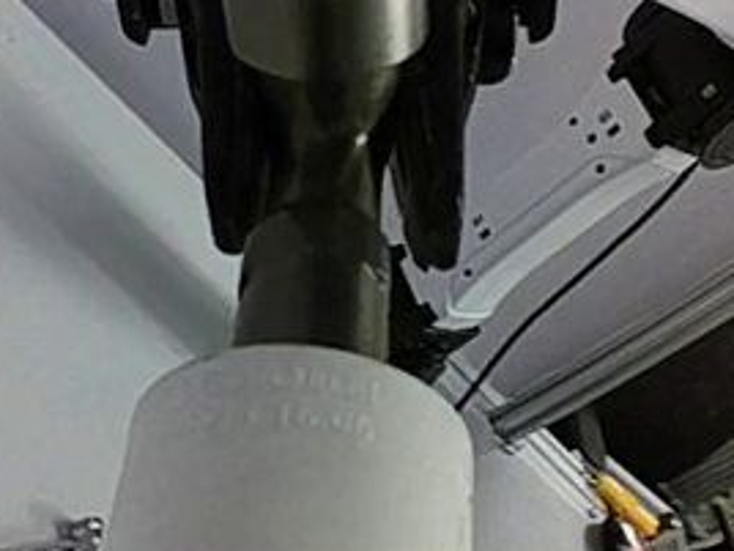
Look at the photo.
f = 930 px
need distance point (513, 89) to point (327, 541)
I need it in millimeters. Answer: Approximately 685 mm.
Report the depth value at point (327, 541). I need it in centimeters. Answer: Approximately 8.1 cm.
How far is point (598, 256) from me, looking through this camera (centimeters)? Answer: It's 79.6 cm away.
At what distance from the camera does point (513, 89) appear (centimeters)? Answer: Roughly 73.3 cm.
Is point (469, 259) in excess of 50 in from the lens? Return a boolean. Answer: False
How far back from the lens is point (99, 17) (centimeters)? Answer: The camera is 72.6 cm from point (99, 17).
